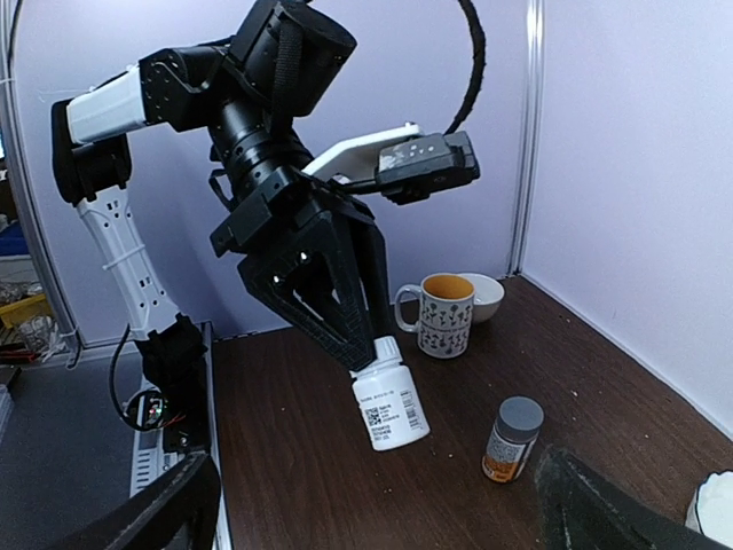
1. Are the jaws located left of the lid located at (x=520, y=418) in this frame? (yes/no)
Yes.
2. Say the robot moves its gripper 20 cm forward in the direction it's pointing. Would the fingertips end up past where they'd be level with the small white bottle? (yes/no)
Yes.
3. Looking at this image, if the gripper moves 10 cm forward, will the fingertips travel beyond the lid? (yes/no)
No.
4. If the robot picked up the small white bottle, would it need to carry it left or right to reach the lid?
right
